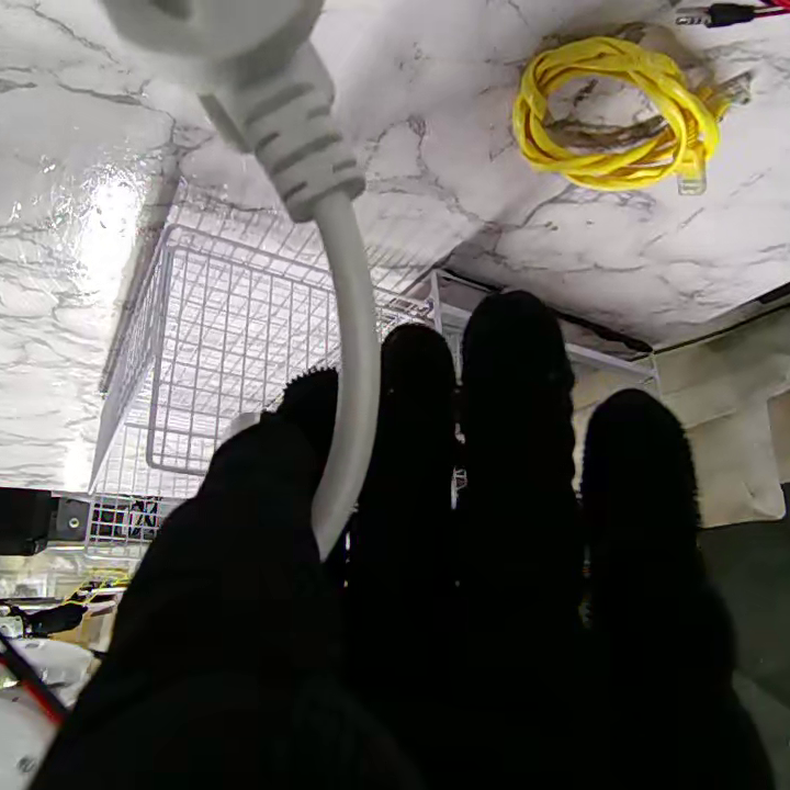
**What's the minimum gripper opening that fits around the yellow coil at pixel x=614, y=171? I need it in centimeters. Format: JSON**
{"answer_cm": 9.7}

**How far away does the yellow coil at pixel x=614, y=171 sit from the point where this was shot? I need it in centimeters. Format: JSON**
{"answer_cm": 31.4}

